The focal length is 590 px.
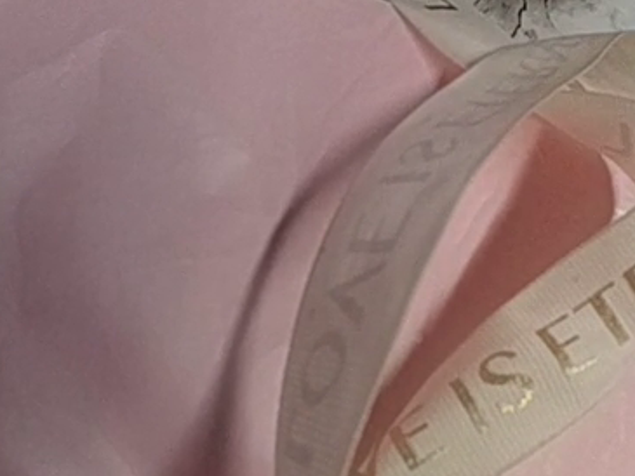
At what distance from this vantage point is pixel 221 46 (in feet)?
0.356

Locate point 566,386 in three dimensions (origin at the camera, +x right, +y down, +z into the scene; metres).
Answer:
(0.043, 0.025, 0.092)

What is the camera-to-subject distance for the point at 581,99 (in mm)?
116

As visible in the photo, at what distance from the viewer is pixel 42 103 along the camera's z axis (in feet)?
0.323

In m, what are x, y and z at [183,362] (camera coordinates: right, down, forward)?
(-0.021, 0.020, 0.090)

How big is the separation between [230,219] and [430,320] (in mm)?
37

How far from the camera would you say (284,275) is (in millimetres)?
97

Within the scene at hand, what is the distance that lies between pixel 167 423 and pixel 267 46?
7.2 cm

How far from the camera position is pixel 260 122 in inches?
4.13

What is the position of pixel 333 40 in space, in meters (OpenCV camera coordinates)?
(0.003, -0.039, 0.112)

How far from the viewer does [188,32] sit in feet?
0.355

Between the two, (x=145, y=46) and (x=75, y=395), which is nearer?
(x=75, y=395)

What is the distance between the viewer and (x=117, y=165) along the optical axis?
0.321ft

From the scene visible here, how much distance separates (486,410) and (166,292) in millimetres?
55

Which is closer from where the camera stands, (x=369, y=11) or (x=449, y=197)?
(x=449, y=197)

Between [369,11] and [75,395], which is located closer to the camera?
[75,395]

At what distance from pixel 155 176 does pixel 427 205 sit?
0.151 ft

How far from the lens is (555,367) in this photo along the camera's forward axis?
0.093 meters

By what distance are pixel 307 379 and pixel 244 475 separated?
0.019 m

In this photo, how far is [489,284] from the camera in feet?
0.321

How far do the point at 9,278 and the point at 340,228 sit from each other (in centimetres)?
5.6
